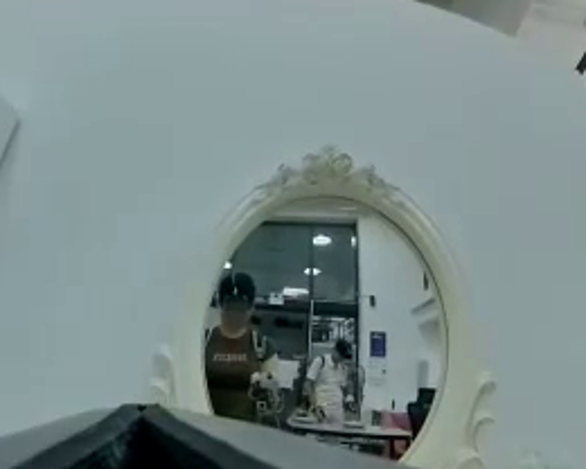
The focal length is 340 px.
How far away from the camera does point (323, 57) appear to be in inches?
38.74

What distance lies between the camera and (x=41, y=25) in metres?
1.146

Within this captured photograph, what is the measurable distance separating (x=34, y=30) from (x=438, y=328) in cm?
189.2

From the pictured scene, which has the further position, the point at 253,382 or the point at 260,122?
the point at 260,122

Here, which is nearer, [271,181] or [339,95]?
[271,181]

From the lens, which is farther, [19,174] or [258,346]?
[19,174]

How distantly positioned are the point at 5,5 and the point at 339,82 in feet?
6.717

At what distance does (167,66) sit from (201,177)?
46.0cm

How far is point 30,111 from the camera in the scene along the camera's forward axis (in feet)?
2.963

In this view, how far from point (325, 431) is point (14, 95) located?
147.0 cm

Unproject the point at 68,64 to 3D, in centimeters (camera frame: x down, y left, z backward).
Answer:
(-67.2, 78.3, -99.9)

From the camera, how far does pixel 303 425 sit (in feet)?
2.015

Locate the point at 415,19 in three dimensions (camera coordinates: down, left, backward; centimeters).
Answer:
(-69.1, -45.6, -109.6)

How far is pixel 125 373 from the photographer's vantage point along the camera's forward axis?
614 millimetres

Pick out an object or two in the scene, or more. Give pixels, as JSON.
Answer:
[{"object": "mirror", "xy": [330, 316]}]

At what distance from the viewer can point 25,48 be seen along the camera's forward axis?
1.071 m

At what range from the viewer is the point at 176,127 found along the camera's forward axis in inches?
34.08

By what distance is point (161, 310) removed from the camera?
672 mm
